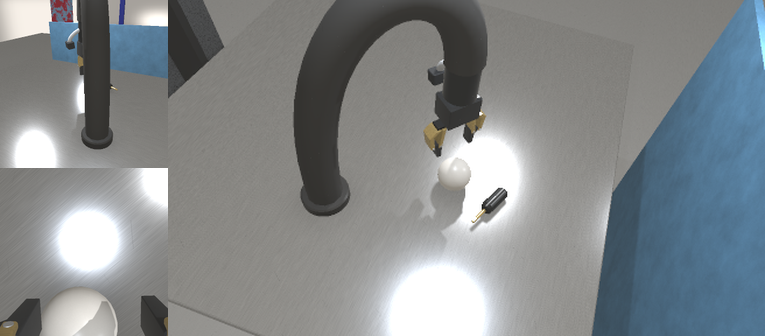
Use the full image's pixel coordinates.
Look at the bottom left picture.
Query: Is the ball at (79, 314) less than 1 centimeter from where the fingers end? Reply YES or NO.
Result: NO
